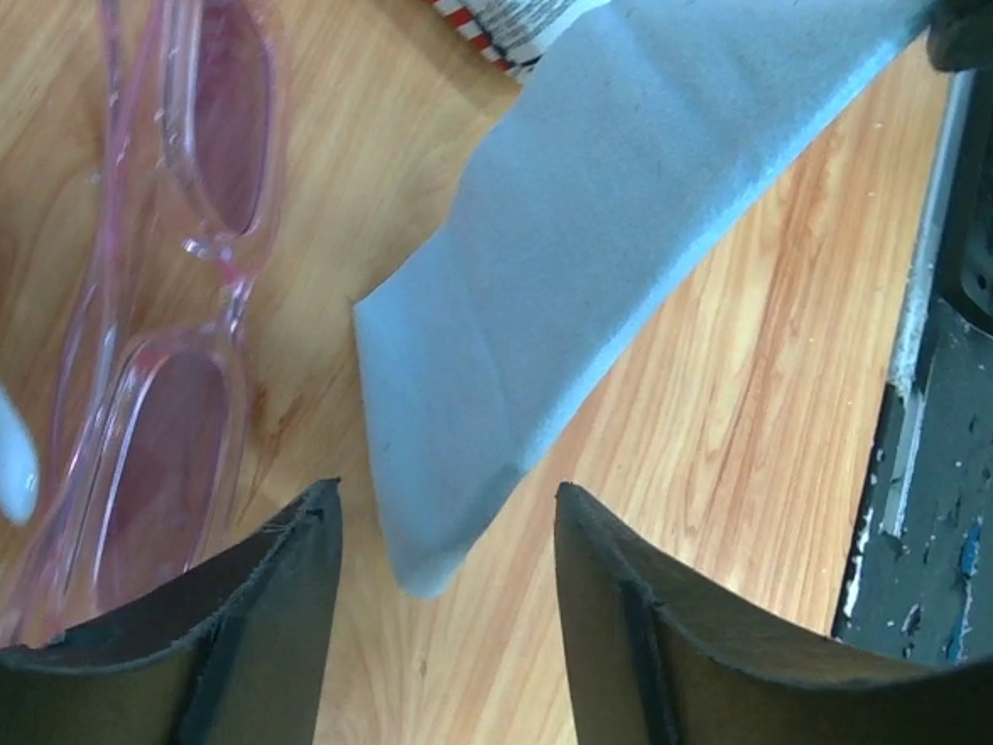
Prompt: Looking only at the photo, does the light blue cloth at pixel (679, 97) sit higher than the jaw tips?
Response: Yes.

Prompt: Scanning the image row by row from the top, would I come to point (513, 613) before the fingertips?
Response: No.

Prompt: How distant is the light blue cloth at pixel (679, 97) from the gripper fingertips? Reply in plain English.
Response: The gap between the jaw tips and the light blue cloth at pixel (679, 97) is about 8.5 centimetres.

